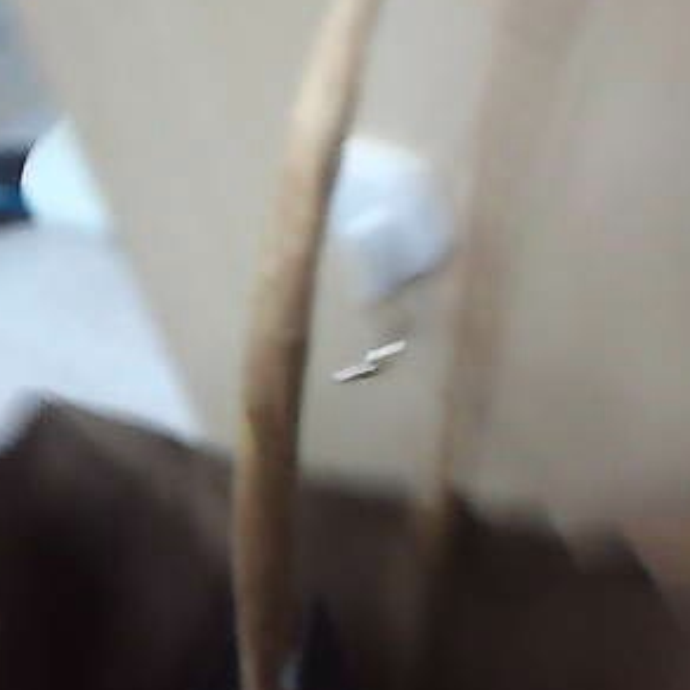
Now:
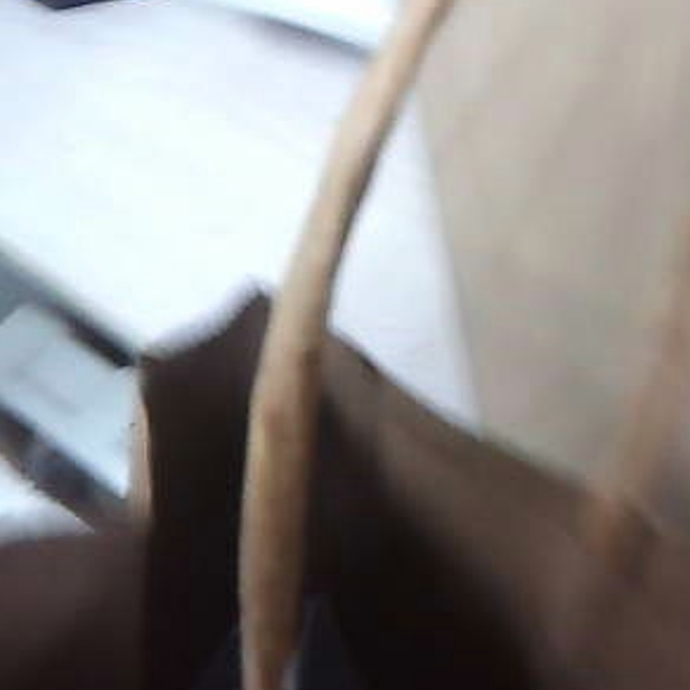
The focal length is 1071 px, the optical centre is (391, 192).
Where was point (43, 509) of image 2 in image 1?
out of view
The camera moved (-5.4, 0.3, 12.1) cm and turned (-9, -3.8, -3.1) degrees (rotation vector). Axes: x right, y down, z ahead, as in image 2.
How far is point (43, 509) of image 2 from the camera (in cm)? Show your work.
In image 1: out of view, so can't triangulate
Depth ≈ 65.1 cm
